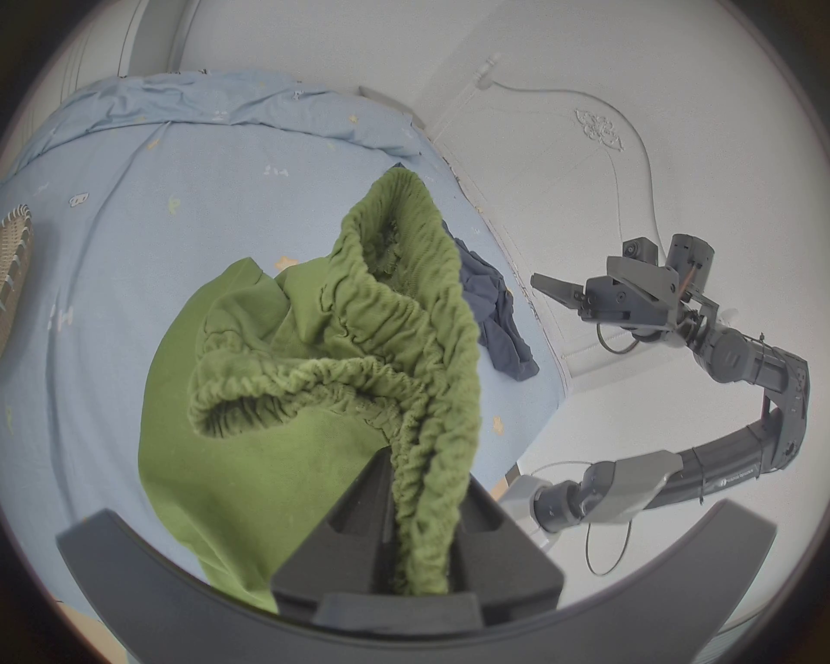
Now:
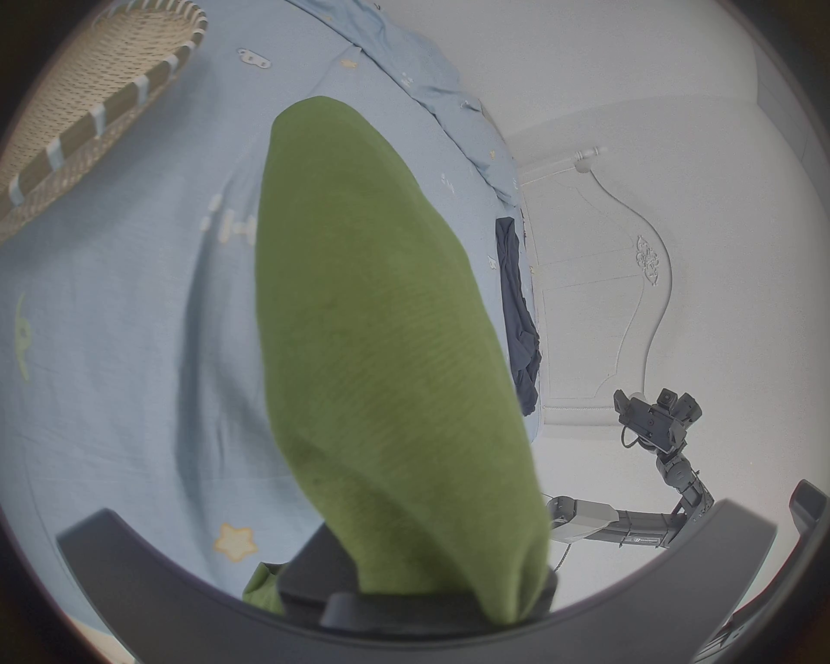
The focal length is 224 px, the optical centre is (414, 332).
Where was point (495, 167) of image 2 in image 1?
[364, 128]
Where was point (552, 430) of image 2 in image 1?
[585, 381]
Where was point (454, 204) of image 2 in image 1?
[286, 185]
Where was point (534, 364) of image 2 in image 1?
[505, 309]
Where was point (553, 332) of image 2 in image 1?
[535, 264]
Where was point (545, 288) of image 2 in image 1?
[505, 220]
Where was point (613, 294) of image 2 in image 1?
[580, 185]
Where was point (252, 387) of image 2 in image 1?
[78, 417]
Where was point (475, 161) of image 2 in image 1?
[335, 135]
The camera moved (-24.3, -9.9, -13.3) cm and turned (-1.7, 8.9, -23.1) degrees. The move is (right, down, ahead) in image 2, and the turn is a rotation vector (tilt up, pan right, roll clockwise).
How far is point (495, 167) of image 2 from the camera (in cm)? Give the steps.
In image 1: (364, 128)
Lens distortion: too large to triangulate
Depth ≈ 62.3 cm
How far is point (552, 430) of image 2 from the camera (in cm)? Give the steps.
In image 1: (585, 381)
Lens distortion: too large to triangulate
Depth ≈ 82.2 cm
